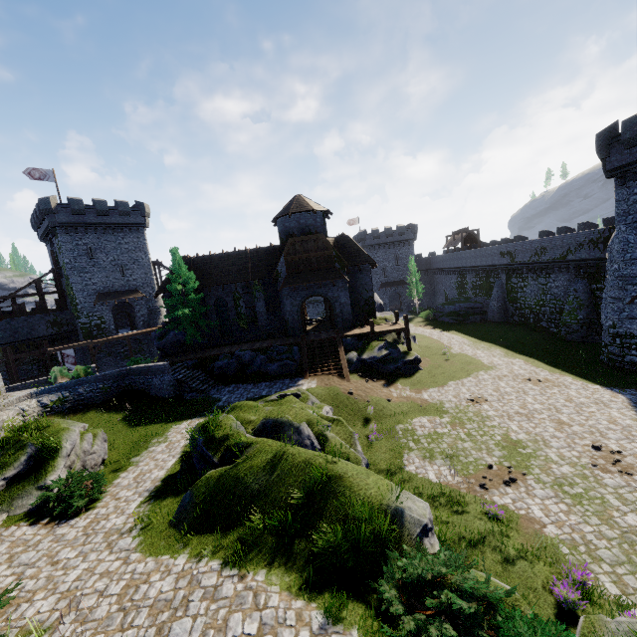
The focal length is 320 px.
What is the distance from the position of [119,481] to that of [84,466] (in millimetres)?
1837

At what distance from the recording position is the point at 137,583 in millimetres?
7516

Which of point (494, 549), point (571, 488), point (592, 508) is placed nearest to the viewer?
point (494, 549)

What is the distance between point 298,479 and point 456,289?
5531 cm

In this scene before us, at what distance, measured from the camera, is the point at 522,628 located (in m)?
5.65

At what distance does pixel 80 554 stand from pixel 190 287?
22.3 meters

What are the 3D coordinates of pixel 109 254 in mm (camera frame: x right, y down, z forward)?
(-27210, -8377, 41562)

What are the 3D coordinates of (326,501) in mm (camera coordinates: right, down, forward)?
(232, 5004, 8727)

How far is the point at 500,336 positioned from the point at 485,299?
48.4 feet

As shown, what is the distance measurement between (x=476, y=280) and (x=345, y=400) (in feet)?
128

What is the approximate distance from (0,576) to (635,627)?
1451 centimetres

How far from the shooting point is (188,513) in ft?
31.1

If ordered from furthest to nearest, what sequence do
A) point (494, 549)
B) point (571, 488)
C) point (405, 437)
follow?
point (405, 437) → point (571, 488) → point (494, 549)

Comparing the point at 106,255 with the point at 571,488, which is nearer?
the point at 571,488

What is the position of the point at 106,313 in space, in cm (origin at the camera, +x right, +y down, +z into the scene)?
(-2741, -71, 4128)

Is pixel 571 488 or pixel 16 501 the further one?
pixel 571 488

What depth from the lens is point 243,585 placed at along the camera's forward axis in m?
7.00

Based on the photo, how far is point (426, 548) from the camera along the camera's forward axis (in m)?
7.54

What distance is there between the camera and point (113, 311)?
42531 millimetres

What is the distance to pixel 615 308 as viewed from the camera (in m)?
23.3

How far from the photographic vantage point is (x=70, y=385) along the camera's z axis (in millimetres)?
21984

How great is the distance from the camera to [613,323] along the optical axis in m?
23.6

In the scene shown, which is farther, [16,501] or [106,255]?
[106,255]
